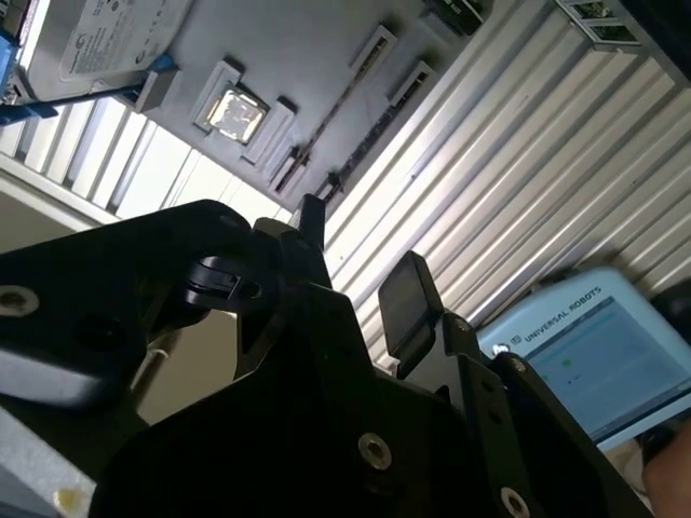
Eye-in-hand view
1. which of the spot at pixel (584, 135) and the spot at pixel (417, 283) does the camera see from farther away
the spot at pixel (584, 135)
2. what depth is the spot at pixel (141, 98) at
28.9 centimetres
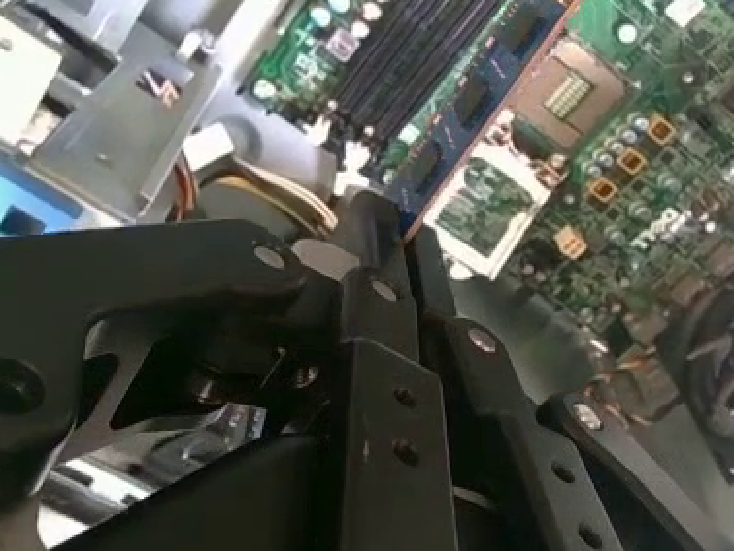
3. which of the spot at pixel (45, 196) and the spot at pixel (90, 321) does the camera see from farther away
the spot at pixel (45, 196)
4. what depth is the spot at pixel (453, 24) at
32.2 centimetres
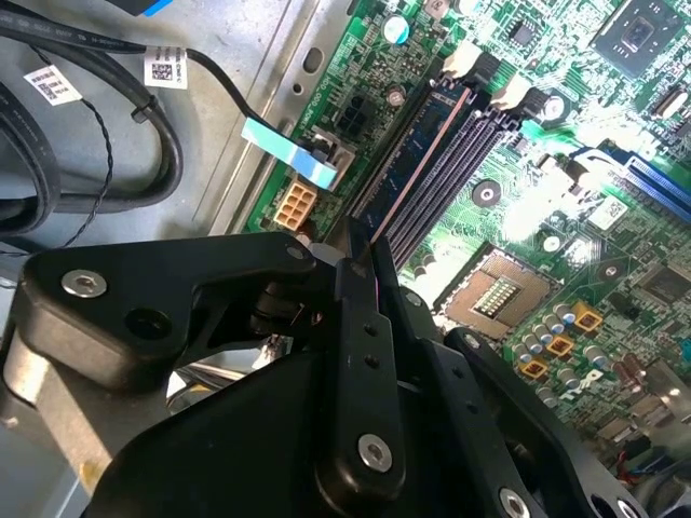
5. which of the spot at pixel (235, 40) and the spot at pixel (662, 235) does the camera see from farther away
the spot at pixel (662, 235)
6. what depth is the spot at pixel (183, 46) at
15.8 centimetres
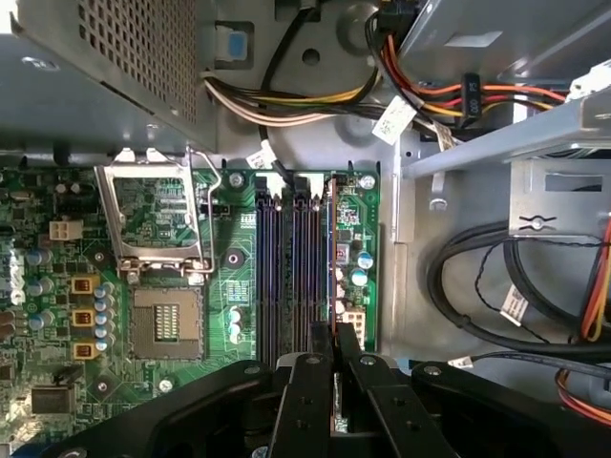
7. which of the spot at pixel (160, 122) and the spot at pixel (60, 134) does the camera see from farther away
the spot at pixel (60, 134)
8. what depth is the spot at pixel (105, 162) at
21.3 centimetres
